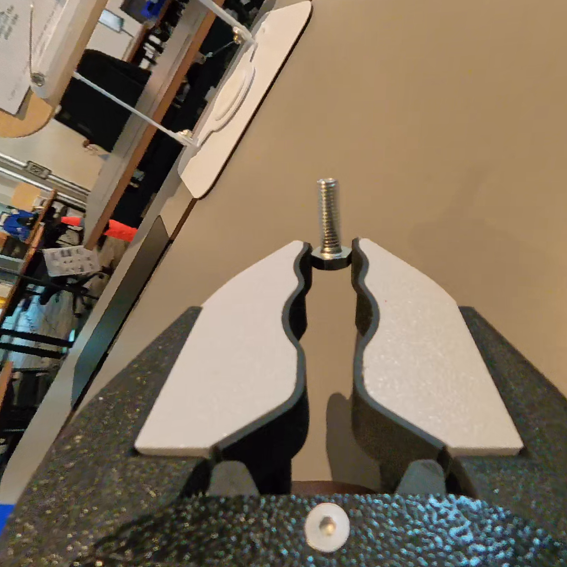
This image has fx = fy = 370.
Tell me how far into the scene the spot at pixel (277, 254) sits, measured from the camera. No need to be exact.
The spot at pixel (277, 254) sits about 12 centimeters away.
